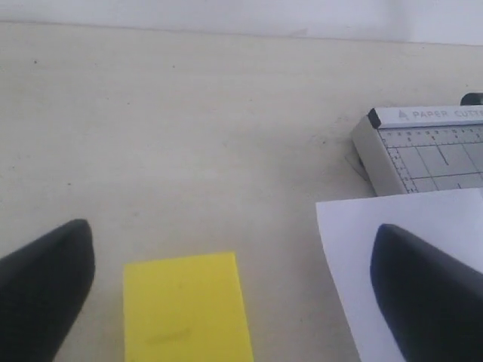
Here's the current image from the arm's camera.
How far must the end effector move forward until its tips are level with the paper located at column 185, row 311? 4.7 cm
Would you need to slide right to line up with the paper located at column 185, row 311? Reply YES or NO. NO
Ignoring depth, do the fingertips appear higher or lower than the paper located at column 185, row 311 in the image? higher
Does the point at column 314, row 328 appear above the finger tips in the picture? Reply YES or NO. NO
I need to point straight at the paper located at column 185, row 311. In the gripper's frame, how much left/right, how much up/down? 2.5 cm left, 6.8 cm down
